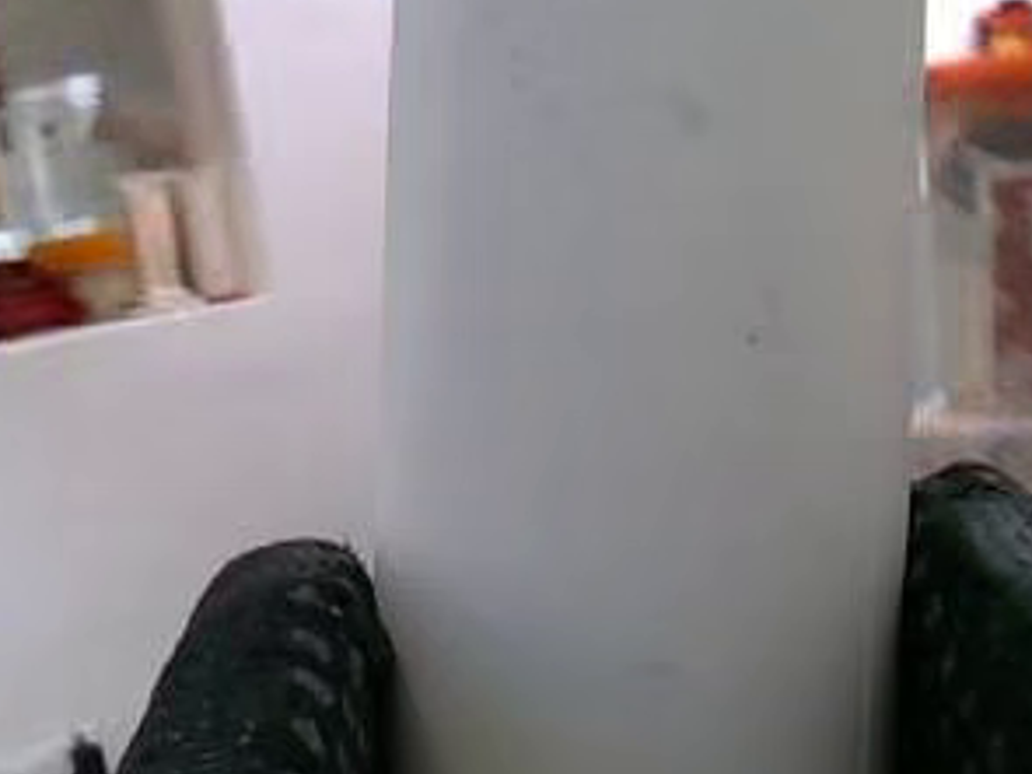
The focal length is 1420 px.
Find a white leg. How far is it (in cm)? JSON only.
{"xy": [652, 408], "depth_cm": 7.7}
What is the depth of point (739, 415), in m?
0.077
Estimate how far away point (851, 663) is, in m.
0.082
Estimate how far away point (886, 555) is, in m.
0.083
